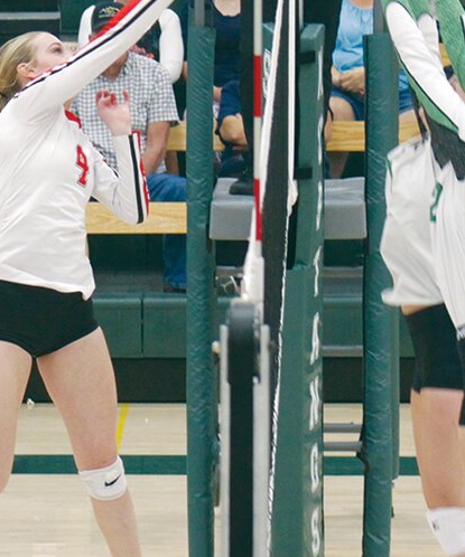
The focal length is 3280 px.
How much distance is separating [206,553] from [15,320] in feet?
8.38

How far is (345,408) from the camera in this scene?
51.9 feet

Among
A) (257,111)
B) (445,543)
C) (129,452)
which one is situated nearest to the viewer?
(257,111)

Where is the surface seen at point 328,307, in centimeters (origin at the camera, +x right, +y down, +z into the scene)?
(47, 14, 1599)

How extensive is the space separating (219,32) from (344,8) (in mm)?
705

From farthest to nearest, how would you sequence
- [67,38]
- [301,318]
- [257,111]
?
[67,38] > [301,318] > [257,111]

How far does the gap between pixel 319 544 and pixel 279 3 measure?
8.34 ft

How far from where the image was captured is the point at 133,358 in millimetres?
16018

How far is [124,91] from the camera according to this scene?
15949 millimetres

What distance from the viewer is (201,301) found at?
11216 mm

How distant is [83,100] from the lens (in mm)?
15667

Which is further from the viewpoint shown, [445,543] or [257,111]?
[445,543]

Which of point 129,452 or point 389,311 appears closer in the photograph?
point 389,311

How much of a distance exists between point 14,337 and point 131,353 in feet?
23.6

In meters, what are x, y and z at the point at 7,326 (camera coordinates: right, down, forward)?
(-0.60, 0.13, 8.73)

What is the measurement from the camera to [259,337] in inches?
209

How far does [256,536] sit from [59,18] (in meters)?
13.5

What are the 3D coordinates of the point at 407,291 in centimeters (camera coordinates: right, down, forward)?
(45, 3, 850)

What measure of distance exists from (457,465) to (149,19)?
1447 millimetres

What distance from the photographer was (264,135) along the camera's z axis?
27.7 ft

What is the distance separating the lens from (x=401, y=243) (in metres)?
8.53

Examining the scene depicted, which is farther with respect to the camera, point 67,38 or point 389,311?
point 67,38

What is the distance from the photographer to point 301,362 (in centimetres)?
1059
